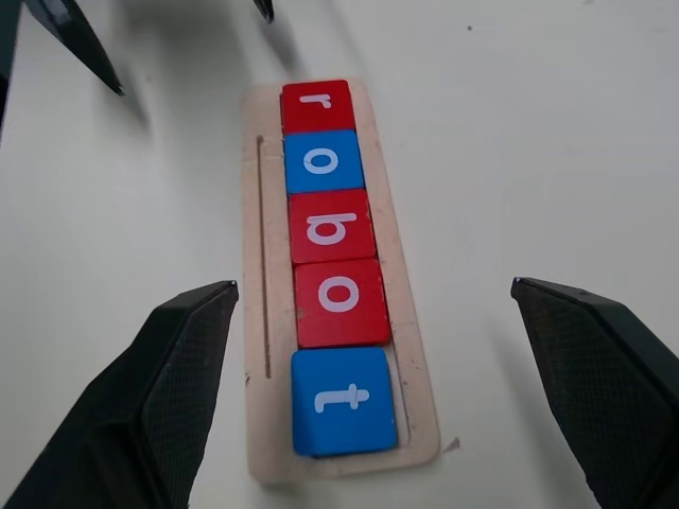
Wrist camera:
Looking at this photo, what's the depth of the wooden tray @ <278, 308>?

6.1 in.

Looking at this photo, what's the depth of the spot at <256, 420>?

5.5 in.

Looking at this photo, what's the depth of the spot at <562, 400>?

3.3 in.

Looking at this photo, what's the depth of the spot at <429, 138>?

7.6 in.

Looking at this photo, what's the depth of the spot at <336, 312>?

5.7 in.

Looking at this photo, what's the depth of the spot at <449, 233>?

6.7 in.

